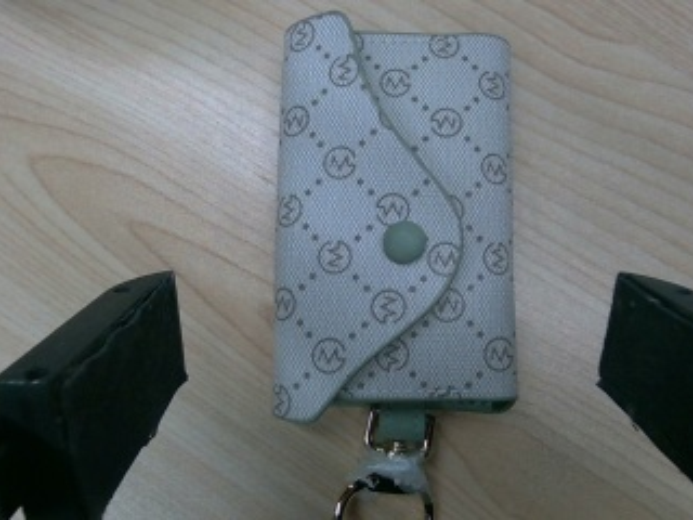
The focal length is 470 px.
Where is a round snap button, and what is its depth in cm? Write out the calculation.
Pixel: (403, 237)
Endpoints: (404, 222), (404, 263)
Span in the image = 263 - 222 = 41 px
Actual span ~ 1.0 cm
Distance = focal length * actual span / span in the image = 470 * 1.0 / 41 = 11.5 cm
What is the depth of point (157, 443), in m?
0.136
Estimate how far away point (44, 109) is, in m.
0.149
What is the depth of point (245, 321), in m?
0.140
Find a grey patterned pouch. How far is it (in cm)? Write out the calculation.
Pixel: (393, 274)
Endpoints: (396, 35), (396, 401)
Span in the image = 401 - 35 = 366 px
Actual span ~ 9.8 cm
Distance = focal length * actual span / span in the image = 470 * 9.8 / 366 = 12.6 cm
